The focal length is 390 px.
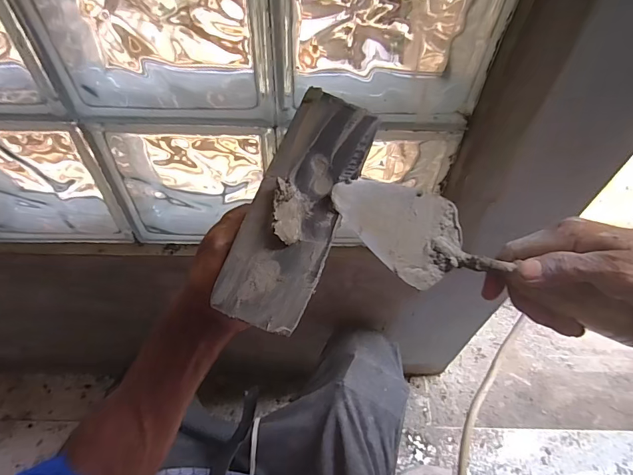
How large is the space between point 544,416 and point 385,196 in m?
0.845

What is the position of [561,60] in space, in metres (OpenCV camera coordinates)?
(0.191, -0.137, 0.304)

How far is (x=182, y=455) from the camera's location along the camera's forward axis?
22.59 inches

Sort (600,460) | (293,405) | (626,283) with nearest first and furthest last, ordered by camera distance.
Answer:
(626,283), (293,405), (600,460)

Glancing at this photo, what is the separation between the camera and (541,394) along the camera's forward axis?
0.892 metres

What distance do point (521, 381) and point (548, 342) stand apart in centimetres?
18.9

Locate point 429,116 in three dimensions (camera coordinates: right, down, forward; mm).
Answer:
(105, -112, 361)

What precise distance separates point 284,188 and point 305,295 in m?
0.070

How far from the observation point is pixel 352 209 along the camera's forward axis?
10.34 inches

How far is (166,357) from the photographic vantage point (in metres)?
0.292

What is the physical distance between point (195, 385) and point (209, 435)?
0.315 m

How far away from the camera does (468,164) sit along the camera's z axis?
0.389 meters

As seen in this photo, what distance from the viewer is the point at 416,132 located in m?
0.377

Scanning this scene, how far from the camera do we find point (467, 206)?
0.436 m

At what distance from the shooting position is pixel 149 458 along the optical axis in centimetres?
32.1

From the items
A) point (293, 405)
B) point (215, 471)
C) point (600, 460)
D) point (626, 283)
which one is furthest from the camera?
point (600, 460)

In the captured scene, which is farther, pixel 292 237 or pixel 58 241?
pixel 58 241

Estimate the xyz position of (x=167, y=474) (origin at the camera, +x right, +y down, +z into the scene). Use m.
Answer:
(-0.199, 0.318, 0.522)

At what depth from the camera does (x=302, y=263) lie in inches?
9.98

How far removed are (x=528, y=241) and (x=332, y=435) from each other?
0.372m

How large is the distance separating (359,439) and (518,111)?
1.404ft

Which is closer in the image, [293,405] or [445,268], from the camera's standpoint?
[445,268]

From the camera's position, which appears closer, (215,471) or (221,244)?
(221,244)
